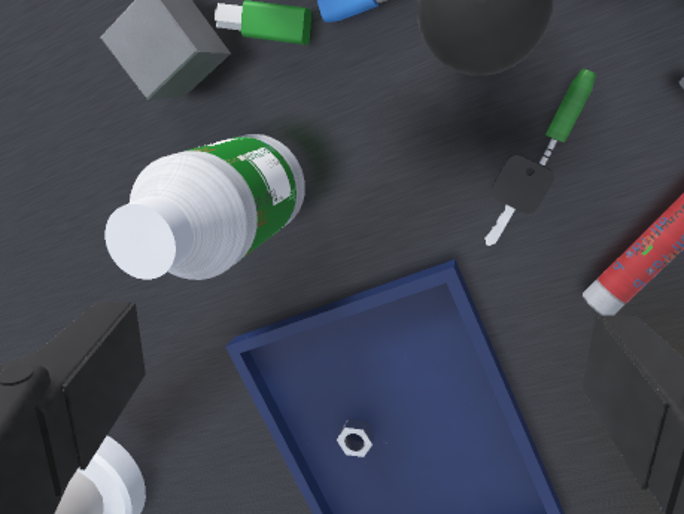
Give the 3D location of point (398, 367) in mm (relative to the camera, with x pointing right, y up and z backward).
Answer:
(33, -64, -331)

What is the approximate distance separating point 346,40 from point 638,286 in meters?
0.188

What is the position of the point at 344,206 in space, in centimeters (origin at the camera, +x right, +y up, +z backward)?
(0.2, 2.8, -31.1)

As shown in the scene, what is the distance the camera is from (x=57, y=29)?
12.64 inches

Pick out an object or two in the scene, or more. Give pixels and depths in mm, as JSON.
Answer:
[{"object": "key", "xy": [519, 189], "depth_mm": 282}, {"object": "plug", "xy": [568, 110], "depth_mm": 259}, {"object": "bottle", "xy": [206, 207], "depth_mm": 228}, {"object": "marker", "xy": [680, 225], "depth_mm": 256}, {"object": "cube", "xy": [164, 43], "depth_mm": 268}]

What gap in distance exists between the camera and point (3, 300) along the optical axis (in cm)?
39.5

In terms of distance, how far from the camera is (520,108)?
0.895ft

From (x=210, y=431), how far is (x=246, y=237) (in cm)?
19.6

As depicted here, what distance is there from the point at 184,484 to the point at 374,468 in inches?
5.71

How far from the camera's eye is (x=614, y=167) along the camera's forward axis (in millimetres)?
271

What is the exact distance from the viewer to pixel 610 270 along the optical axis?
0.276 m

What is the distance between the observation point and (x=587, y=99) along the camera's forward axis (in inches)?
10.40

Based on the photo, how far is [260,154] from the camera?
0.908 feet

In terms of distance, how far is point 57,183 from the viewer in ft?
1.162
